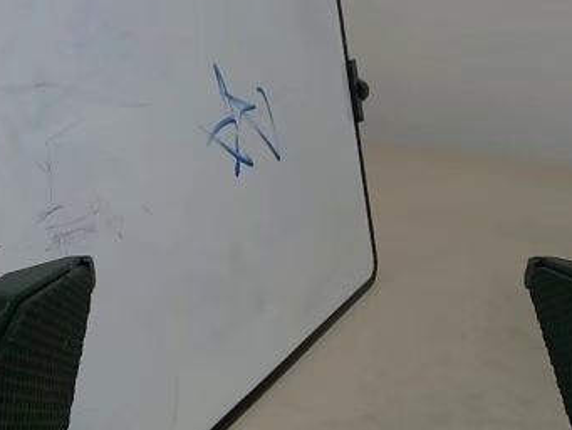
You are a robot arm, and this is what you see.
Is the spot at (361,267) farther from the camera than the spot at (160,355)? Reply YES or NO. YES.
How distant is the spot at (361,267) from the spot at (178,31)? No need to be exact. Approx. 182 mm.
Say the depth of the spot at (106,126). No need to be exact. Approx. 198 mm.
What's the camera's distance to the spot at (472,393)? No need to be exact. Approx. 279 mm.
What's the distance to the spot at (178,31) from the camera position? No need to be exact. Approx. 233 mm.
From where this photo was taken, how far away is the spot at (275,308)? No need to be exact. Approx. 284 mm.
